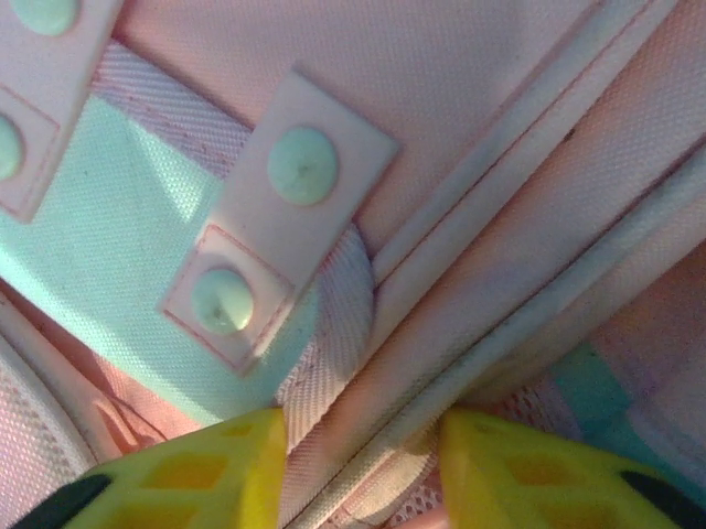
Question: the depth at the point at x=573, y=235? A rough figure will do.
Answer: 69mm.

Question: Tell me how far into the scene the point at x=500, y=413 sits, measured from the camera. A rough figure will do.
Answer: 86mm.

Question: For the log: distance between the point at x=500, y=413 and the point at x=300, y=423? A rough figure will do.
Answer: 40mm.

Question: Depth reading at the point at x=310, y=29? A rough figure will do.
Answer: 72mm.

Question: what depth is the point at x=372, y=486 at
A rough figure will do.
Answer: 91mm.

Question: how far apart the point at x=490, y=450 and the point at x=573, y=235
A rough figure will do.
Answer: 37mm.

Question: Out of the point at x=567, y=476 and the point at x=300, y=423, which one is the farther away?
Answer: The point at x=300, y=423.

